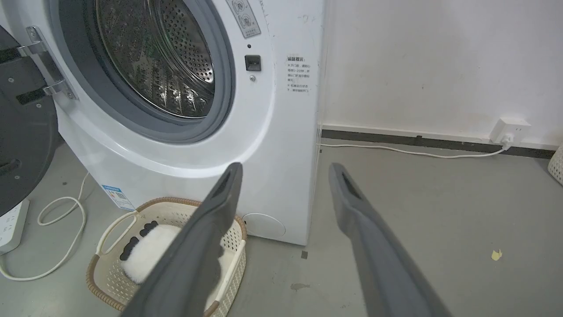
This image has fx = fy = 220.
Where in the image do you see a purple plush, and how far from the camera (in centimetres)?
I don't see any purple plush in this image.

Report the depth value at the black-and-white plush. Answer in a sentence.
It's 46.7 centimetres away.

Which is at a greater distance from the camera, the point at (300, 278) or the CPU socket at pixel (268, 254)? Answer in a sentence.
I can't spot any CPU socket.

From the camera, how far is the point at (269, 287)? Tell me briefly.
52.0 centimetres or so.

Please report the distance between the lens and the washing machine at pixel (268, 132). Tell me briefly.
Estimated at 35.5 centimetres.

At which pixel can you see a socket, and how far away, in centimetres?
(510, 130), 74.7 centimetres

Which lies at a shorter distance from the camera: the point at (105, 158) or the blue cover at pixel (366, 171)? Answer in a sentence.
I can't answer that: there isn't a blue cover in the photo.

